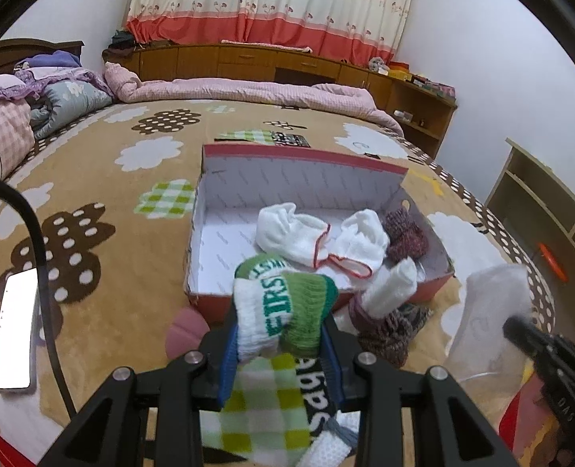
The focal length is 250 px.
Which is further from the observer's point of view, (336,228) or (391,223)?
(336,228)

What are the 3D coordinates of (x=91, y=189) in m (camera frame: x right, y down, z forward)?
(-0.353, -0.087, 0.333)

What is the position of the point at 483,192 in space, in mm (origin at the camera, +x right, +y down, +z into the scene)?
(1449, -328, 1355)

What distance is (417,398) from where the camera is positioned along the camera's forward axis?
0.06 metres

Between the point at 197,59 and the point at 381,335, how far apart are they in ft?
7.92

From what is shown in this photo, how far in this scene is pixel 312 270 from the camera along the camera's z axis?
25.6cm

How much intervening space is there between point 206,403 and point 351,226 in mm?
256

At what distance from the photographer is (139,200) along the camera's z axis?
32.4 centimetres

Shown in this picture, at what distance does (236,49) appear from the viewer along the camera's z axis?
1702mm

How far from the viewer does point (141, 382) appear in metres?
0.06

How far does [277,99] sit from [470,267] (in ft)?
3.08

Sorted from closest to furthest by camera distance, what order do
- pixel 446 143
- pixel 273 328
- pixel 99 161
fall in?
pixel 273 328 → pixel 99 161 → pixel 446 143

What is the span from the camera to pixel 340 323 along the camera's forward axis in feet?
0.62

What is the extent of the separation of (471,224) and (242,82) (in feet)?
4.17

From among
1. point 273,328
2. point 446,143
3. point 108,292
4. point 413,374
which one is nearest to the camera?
point 413,374

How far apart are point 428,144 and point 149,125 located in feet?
7.02

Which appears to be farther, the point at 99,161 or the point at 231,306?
the point at 99,161

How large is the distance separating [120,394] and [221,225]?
24.4 centimetres

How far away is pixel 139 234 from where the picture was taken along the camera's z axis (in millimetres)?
259

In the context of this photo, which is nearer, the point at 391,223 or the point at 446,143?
the point at 391,223

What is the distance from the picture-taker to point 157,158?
1.437ft

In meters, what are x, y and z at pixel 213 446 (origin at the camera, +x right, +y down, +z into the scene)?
(-0.053, 0.157, 0.123)

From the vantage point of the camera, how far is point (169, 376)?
63 millimetres
